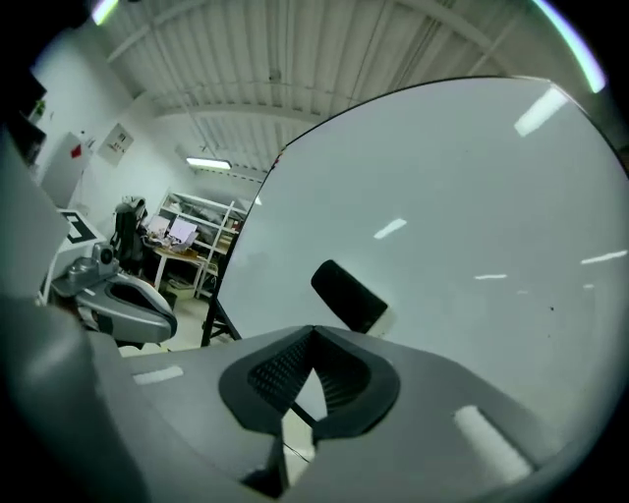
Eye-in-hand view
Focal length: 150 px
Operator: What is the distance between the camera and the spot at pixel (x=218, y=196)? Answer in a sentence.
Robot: Judging by eye, the spot at pixel (x=218, y=196) is 2.999 meters from the camera.
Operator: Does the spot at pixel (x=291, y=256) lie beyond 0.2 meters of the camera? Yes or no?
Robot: Yes
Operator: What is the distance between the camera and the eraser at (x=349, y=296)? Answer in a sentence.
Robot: The eraser at (x=349, y=296) lies at roughly 0.174 meters from the camera.
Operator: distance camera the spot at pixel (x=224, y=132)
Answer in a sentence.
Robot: Relative to the camera, the spot at pixel (x=224, y=132) sits at a depth of 1.849 meters.
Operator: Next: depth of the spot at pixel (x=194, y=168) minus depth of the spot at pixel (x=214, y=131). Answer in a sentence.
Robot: The additional distance from the camera to the spot at pixel (x=194, y=168), beyond the spot at pixel (x=214, y=131), is 1.008 meters.
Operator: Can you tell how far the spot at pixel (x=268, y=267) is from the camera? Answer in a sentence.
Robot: Judging by eye, the spot at pixel (x=268, y=267) is 0.375 meters from the camera.
